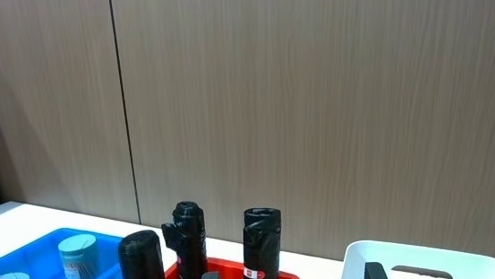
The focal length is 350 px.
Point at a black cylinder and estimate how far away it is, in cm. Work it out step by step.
Location: (261, 231)
Endpoints: (243, 273), (277, 273)
Apparent size = 277 - 243 = 34 px
Real size ≈ 4.2 cm
Distance = focal length · real size / apparent size = 350 · 4.2 / 34 = 43.2 cm
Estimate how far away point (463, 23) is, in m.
0.452
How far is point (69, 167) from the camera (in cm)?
75.1
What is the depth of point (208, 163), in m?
0.649
